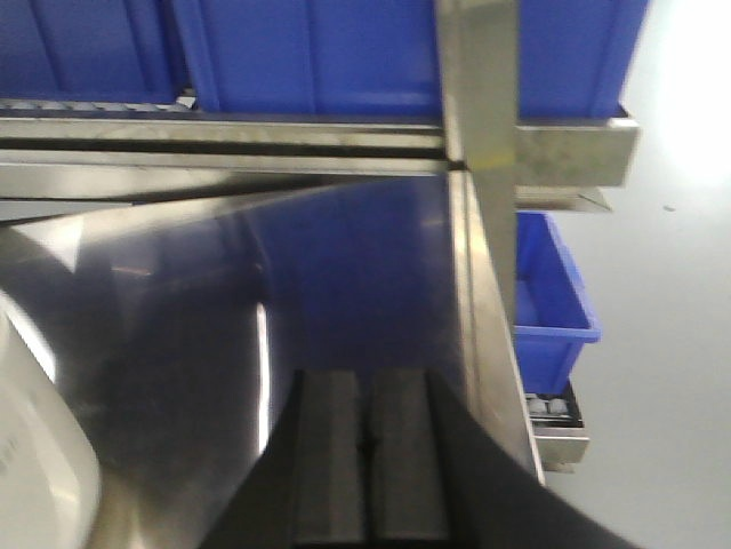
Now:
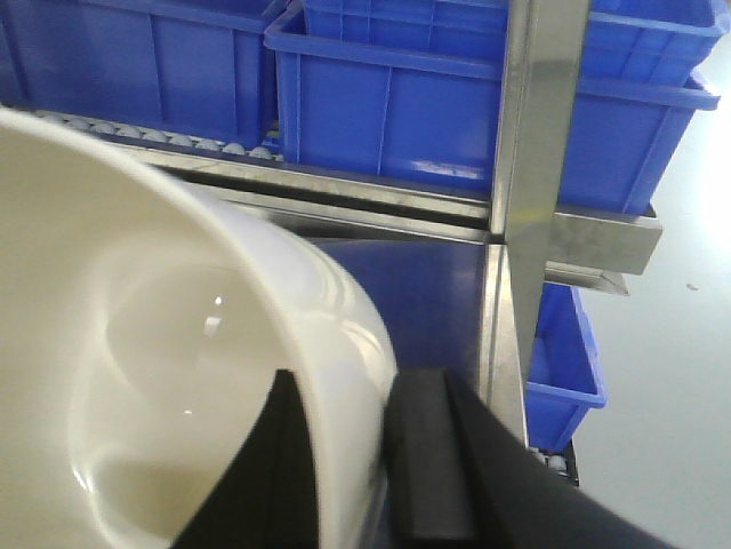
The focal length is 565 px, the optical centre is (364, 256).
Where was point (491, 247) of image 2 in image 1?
[452, 175]
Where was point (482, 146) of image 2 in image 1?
[426, 62]
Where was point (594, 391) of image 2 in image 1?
[586, 326]
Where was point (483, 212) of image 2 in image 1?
[438, 140]
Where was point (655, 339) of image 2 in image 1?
[639, 265]
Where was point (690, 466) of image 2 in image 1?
[693, 388]
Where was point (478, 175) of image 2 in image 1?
[427, 100]
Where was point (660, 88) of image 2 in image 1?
out of view
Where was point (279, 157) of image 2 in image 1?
[198, 109]
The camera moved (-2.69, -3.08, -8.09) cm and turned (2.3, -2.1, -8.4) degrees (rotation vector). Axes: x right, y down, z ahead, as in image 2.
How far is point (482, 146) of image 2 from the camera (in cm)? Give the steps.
In image 1: (426, 62)
Lens distortion: small
Without the rotation = (426, 62) rotated by (-2.3, 2.1, 8.4) degrees = (472, 98)
Shift in y = 98 - 146 = -48 px
Pixels from centre = 98 - 256 = -158 px
Depth = (focal length · move down - pixels from centre · move ahead) / shift = (565 · (-3.08) - (-158) · (-8.09)) / (-48) = (-1740.2 - 1278.22) / (-48) = -3018.42 / (-48) = 62.9 cm
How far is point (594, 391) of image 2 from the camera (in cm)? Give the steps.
In image 1: (586, 326)
Lens distortion: small
Without the rotation = (586, 326) rotated by (-2.3, 2.1, 8.4) degrees = (597, 384)
Shift in y = 384 - 391 = -7 px, too small to triangulate
Estimated depth ≈ 94.0 cm
